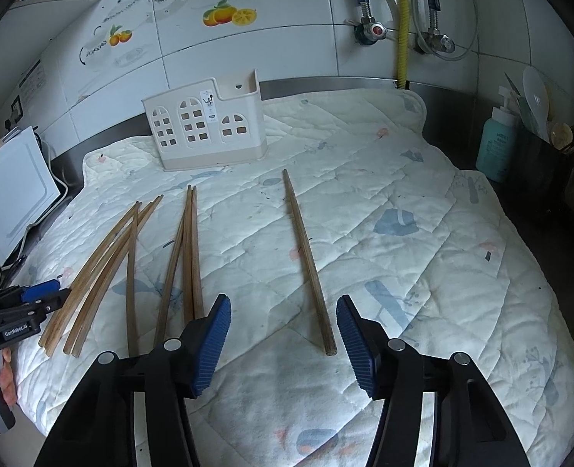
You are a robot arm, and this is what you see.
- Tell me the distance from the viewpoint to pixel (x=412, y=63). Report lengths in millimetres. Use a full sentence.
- Pixel (x=412, y=63) has a depth from the camera of 317 mm.
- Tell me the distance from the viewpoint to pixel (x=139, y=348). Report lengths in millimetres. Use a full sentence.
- Pixel (x=139, y=348) has a depth from the camera of 134 mm.
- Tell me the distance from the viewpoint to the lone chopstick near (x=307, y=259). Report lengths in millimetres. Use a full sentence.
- The lone chopstick near (x=307, y=259) has a depth from the camera of 180 mm.
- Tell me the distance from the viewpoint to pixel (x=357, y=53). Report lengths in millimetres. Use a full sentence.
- Pixel (x=357, y=53) has a depth from the camera of 326 mm.
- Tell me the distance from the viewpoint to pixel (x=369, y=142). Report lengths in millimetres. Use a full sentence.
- Pixel (x=369, y=142) has a depth from the camera of 369 mm.
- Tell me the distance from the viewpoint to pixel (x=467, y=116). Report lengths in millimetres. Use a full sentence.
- Pixel (x=467, y=116) has a depth from the camera of 347 mm.
